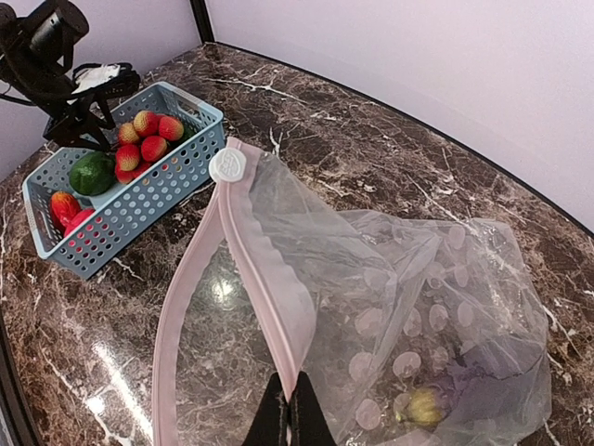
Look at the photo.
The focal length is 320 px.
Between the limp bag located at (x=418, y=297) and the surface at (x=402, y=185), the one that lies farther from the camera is the surface at (x=402, y=185).
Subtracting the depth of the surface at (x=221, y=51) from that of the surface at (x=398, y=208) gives -0.328m.
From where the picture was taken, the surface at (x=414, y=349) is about 0.277m away.
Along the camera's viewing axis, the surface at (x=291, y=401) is 0.078m out.
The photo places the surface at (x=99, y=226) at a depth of 0.336m.
